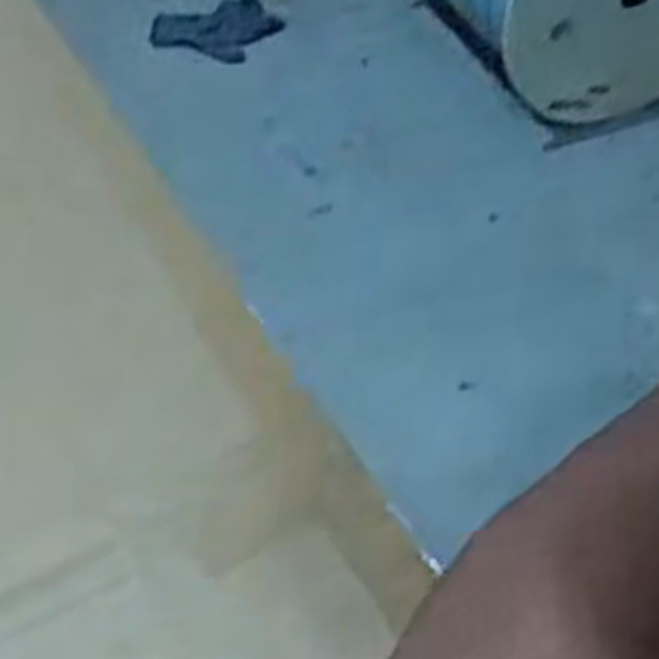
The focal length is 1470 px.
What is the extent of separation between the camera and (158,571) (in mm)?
493

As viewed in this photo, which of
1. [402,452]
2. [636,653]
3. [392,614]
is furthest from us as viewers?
[402,452]

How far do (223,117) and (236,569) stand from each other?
131.6cm

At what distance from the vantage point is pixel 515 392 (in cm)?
147.6

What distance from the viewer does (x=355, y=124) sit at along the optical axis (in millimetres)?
1796

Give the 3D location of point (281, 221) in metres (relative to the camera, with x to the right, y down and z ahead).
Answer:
(-0.053, -0.120, 1.631)

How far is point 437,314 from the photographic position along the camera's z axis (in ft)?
5.124

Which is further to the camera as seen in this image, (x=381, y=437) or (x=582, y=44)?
(x=582, y=44)

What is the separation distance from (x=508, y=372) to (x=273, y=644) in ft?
3.368

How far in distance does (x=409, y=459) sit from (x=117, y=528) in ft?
3.118

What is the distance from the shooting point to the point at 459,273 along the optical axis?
1602mm

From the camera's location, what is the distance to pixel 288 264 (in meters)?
1.576

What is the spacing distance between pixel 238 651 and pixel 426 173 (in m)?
1.280

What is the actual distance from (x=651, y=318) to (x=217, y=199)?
0.495m

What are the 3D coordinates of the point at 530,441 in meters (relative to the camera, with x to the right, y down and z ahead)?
(0.196, 0.110, 1.437)

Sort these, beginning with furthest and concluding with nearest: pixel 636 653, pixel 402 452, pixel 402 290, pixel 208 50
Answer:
pixel 208 50 > pixel 402 290 > pixel 402 452 > pixel 636 653

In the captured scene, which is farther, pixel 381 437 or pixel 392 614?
pixel 381 437

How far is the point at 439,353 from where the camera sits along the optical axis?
4.958 ft

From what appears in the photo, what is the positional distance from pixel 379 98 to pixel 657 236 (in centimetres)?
42.9

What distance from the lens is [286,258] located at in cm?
158.5

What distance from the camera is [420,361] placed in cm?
150.4

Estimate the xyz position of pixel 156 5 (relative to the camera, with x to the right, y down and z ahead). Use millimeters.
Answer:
(-222, -416, 1892)
